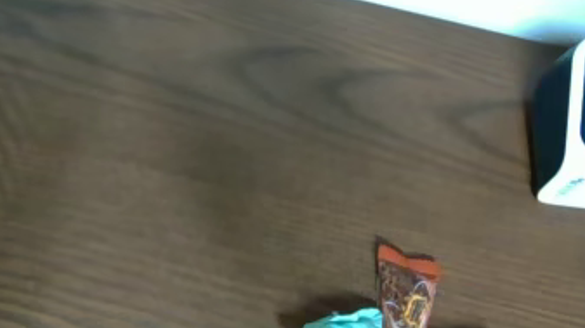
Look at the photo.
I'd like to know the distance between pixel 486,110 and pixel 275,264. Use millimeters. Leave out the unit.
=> 242
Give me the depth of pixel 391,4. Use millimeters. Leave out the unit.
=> 541
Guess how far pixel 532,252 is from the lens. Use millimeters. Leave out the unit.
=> 469
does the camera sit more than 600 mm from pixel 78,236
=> No
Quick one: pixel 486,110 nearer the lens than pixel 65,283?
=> No
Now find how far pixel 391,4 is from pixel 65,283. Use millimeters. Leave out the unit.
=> 378
